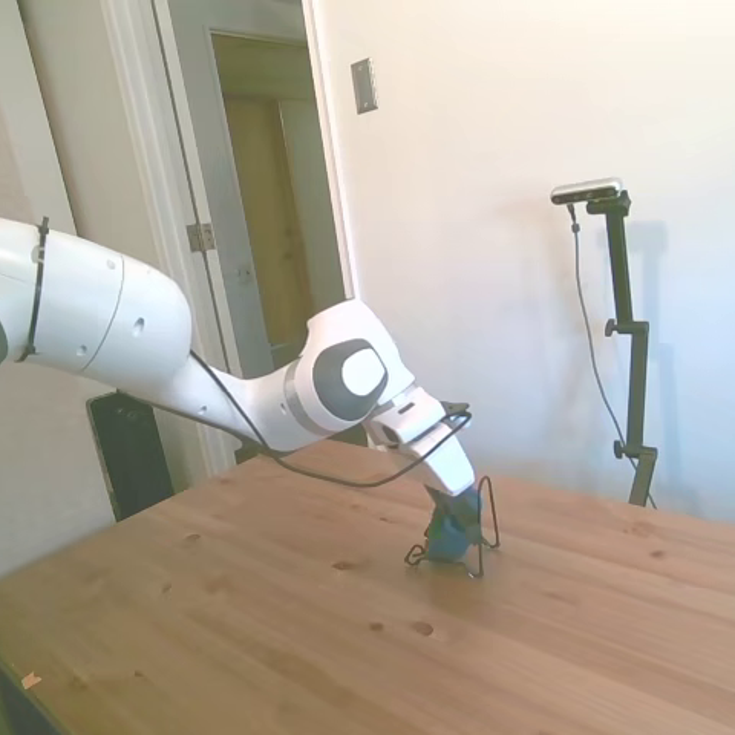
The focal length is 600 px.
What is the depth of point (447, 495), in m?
0.738
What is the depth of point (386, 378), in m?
0.685
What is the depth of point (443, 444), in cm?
67.5
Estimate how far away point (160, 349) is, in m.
0.500
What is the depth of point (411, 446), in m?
0.679
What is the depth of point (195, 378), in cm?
63.4
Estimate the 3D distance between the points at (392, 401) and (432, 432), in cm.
6.4
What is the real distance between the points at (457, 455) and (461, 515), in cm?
11.3
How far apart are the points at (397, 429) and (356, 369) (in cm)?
8.6
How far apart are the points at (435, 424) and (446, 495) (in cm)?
10.3
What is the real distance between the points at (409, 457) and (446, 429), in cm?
9.8
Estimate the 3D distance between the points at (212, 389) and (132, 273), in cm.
19.2
